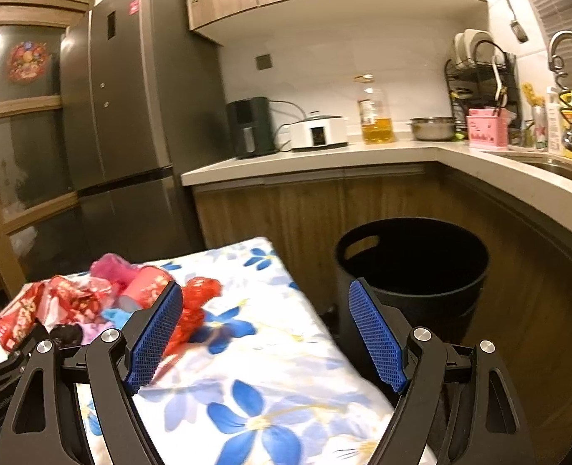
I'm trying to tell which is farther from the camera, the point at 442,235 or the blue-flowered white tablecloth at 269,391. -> The point at 442,235 is the farther one.
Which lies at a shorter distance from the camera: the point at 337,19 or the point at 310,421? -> It's the point at 310,421.
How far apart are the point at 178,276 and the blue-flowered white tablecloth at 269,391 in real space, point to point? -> Best guess: 33 centimetres.
